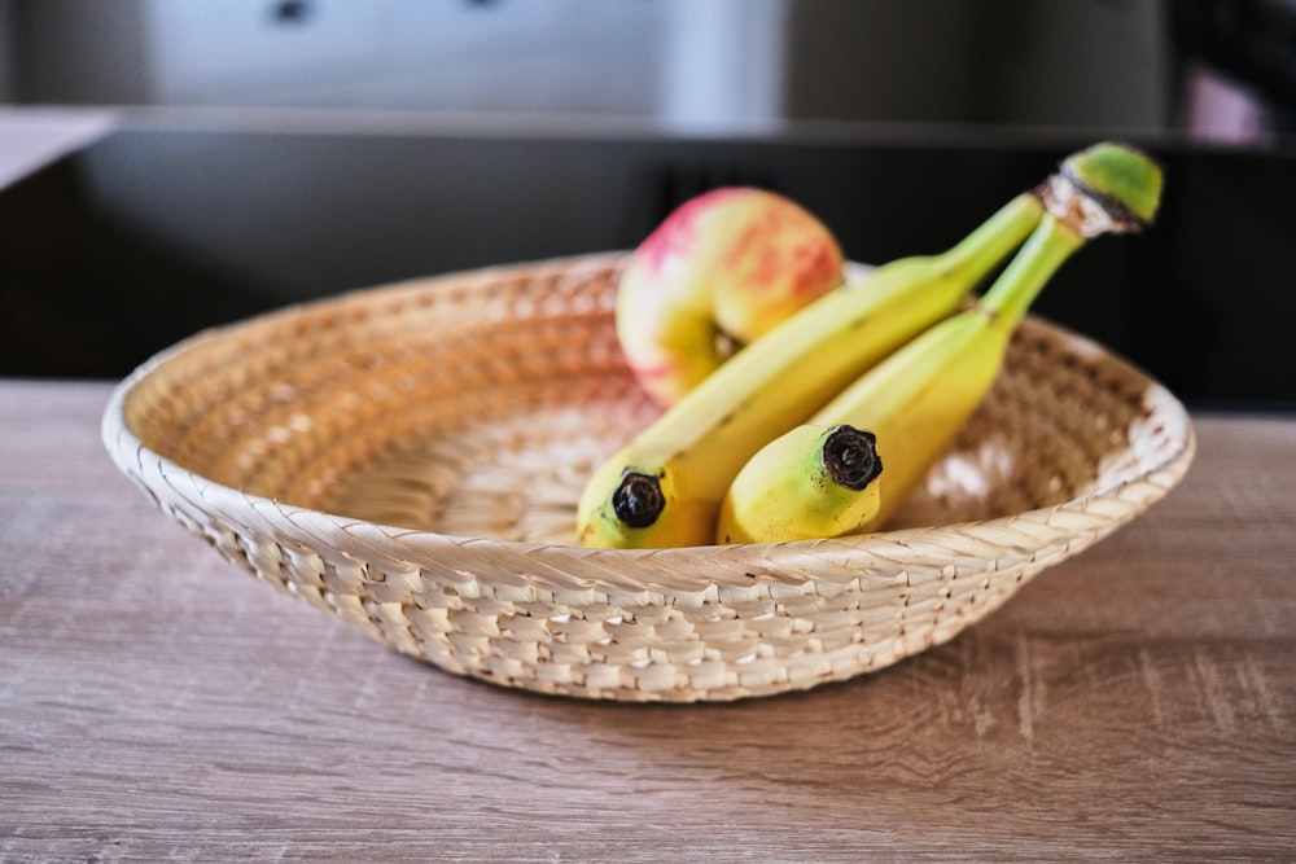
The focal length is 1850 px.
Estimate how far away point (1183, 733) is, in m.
0.472
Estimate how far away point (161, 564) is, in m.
0.542
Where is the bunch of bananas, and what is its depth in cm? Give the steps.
Location: (857, 381)
Edge pixels: (608, 547), (1157, 169)
Span in pixels = √((1157 − 608)² + (547 − 169)²) = 667 px
True span ≈ 18.5 cm
Depth = focal length × true span / span in pixels = 1850 × 18.5 / 667 = 51.3 cm
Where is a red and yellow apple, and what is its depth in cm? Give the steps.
Location: (717, 283)
Edge pixels: (624, 352), (813, 215)
Span in pixels = √((813 − 624)² + (352 − 215)²) = 233 px
True span ≈ 7.3 cm
Depth = focal length × true span / span in pixels = 1850 × 7.3 / 233 = 58.0 cm
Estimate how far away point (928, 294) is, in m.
0.544
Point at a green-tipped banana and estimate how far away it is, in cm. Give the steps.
Location: (779, 390)
Edge pixels: (581, 542), (1036, 196)
Span in pixels = √((1036 − 581)² + (542 − 196)²) = 572 px
True span ≈ 16.1 cm
Depth = focal length × true span / span in pixels = 1850 × 16.1 / 572 = 52.1 cm
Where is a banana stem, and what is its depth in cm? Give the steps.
Location: (1029, 271)
Edge pixels: (993, 318), (1067, 226)
Span in pixels = √((1067 − 993)² + (318 − 226)²) = 118 px
True span ≈ 3.4 cm
Depth = focal length × true span / span in pixels = 1850 × 3.4 / 118 = 53.3 cm
